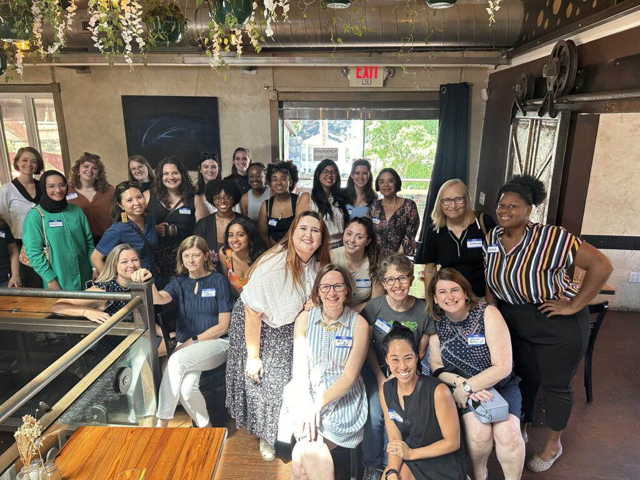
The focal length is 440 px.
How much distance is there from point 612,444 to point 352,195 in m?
2.58

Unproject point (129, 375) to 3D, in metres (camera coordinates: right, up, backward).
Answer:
(-0.98, -0.69, -2.24)

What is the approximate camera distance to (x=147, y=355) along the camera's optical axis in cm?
237

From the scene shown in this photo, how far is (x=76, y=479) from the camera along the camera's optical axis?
5.15 ft

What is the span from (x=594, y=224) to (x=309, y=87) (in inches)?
142

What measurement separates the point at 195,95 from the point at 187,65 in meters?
0.37

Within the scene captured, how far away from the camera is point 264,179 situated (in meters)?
3.98

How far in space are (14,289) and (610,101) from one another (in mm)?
3486

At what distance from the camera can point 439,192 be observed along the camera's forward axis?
283 cm

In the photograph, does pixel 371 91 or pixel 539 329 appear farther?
pixel 371 91

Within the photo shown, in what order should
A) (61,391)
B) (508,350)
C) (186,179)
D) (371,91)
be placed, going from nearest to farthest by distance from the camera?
(508,350) → (61,391) → (186,179) → (371,91)

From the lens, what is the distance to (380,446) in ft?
7.51

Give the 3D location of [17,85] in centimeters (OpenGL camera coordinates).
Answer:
(-400, 204, -575)

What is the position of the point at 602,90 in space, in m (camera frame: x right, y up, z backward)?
(1.82, 0.96, -2.81)

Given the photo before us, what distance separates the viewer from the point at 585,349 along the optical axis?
2.39 meters

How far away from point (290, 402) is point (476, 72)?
477cm

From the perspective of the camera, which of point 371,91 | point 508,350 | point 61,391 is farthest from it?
point 371,91

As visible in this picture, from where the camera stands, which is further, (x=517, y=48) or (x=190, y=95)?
(x=190, y=95)

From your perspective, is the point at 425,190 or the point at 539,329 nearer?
the point at 539,329

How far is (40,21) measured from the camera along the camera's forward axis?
2.35m

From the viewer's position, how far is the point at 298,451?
7.23ft

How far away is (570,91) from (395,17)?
157 centimetres

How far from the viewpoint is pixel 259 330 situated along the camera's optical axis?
2.45 metres
